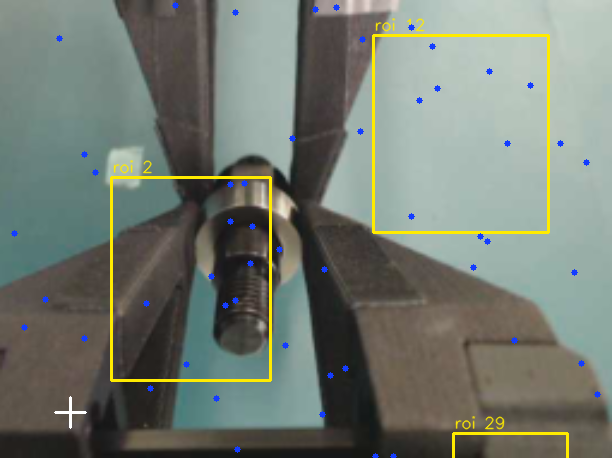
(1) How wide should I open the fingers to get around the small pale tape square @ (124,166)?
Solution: 1.0 cm.
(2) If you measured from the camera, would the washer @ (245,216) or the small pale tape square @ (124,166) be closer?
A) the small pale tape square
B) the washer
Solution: B
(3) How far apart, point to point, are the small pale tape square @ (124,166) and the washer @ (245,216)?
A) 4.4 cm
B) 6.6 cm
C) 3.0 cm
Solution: B
